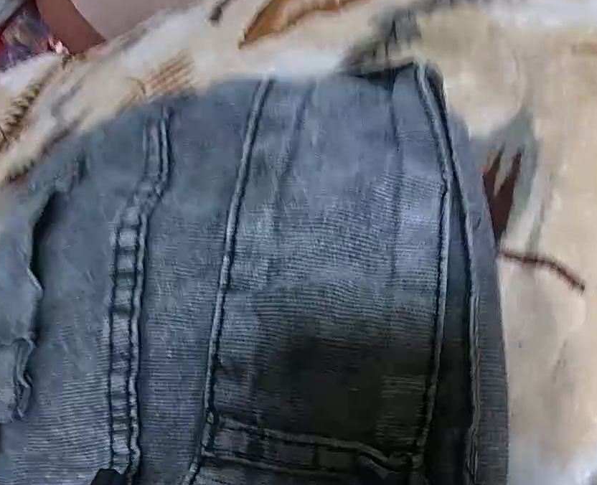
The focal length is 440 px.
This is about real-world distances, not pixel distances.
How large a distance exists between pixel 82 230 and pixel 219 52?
0.769 ft

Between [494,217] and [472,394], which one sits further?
[494,217]

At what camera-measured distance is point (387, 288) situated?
4.84 inches

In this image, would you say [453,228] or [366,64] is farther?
[366,64]

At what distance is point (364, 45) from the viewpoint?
260 mm

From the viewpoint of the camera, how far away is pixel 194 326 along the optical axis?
0.427 feet

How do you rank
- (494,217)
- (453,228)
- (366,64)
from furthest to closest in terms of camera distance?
(366,64)
(494,217)
(453,228)

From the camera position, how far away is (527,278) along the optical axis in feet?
0.45

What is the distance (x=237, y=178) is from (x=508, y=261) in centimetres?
9.7

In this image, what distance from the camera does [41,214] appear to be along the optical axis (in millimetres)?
171

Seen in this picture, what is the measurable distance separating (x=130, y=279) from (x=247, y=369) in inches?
2.01

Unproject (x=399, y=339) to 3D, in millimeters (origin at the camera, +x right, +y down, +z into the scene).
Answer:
(28, 25, 116)

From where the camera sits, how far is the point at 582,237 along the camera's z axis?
131 mm

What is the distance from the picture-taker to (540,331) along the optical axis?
0.12 meters

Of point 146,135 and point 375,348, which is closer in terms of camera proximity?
point 375,348

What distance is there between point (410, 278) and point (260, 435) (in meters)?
0.06

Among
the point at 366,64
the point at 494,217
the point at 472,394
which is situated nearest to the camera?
the point at 472,394

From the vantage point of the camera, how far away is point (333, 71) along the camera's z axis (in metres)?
0.26

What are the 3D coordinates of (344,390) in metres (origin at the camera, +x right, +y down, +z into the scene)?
(0.013, 0.039, 0.113)

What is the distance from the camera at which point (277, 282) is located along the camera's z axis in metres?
0.13

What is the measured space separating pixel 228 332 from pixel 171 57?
0.34 metres

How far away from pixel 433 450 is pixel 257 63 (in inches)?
10.76

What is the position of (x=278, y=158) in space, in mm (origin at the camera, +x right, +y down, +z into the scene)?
(-6, -29, 149)
